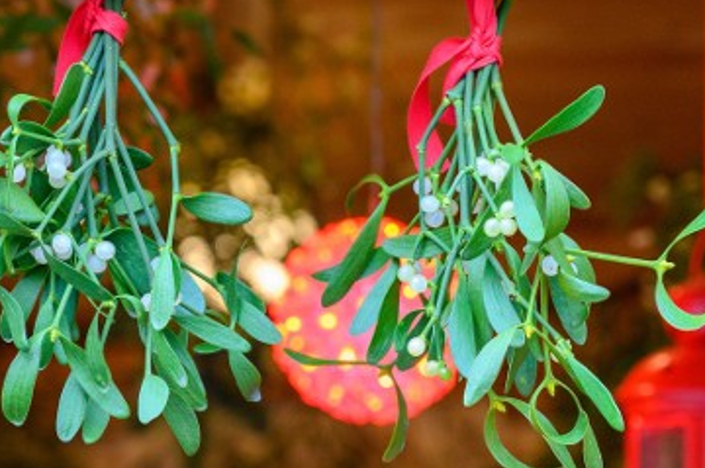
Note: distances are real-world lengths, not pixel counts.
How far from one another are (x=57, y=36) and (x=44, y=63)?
0.16m

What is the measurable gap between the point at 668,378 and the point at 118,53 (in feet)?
3.49

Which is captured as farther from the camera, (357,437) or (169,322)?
(357,437)

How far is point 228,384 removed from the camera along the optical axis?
13.2 ft

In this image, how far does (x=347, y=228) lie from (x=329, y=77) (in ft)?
6.69

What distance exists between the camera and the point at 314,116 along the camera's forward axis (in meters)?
4.42

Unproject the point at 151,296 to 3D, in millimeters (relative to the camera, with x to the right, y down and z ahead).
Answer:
(-161, 50, 1531)

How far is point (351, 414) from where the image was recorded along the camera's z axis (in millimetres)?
2455

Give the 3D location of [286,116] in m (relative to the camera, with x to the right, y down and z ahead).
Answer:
(-0.15, -0.27, 4.42)

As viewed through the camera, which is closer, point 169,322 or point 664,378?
point 169,322

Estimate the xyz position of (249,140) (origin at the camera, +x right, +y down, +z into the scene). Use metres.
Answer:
(-0.22, -0.20, 4.08)

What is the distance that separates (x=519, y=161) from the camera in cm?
159

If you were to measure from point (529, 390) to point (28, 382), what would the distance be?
41 centimetres

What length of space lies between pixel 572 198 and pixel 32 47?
1691 mm

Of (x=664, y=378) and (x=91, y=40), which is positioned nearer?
(x=91, y=40)

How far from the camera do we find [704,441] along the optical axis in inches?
96.8

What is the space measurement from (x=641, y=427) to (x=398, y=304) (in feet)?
3.21

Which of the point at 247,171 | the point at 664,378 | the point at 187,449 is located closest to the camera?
the point at 187,449

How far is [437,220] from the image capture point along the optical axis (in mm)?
1623

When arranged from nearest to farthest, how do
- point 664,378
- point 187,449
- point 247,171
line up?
point 187,449 → point 664,378 → point 247,171

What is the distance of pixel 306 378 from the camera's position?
2.46 m

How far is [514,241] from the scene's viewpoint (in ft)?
5.71

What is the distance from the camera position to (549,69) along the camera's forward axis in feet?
17.0
